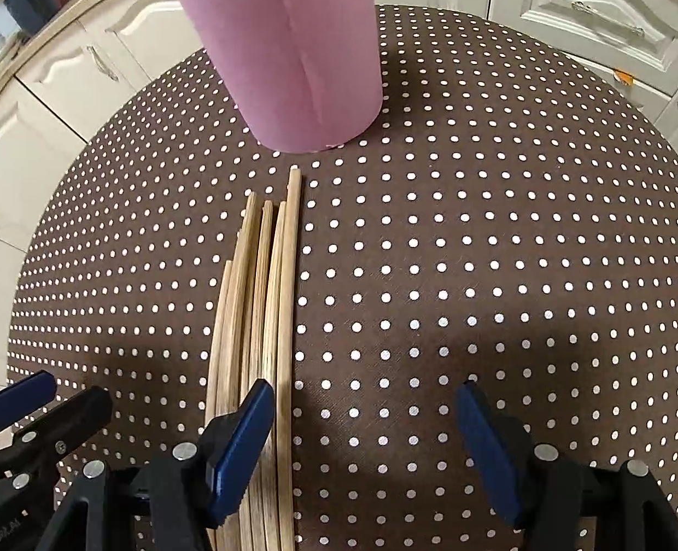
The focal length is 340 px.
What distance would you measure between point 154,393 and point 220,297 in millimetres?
60

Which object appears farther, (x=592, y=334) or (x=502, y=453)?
(x=592, y=334)

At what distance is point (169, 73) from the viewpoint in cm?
23.0

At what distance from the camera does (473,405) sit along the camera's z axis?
0.308ft

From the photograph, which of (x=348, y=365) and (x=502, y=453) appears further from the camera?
(x=348, y=365)

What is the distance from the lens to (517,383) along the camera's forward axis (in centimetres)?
11.5

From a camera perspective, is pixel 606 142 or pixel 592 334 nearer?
pixel 592 334

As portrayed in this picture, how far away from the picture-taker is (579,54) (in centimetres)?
36.9

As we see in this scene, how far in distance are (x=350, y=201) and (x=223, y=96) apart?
131mm

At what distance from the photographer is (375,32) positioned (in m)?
0.121

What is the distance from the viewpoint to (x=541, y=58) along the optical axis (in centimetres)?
16.9

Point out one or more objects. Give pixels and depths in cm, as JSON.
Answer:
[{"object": "pink cup", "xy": [299, 53], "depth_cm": 10.9}]

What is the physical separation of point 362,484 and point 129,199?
0.682ft

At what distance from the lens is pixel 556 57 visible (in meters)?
0.168

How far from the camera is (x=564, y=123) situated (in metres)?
0.148

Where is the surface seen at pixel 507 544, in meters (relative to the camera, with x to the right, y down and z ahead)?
(0.068, 0.111, 0.092)

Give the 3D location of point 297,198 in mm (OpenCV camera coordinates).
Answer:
(-20, -36, 155)

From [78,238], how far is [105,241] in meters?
0.037
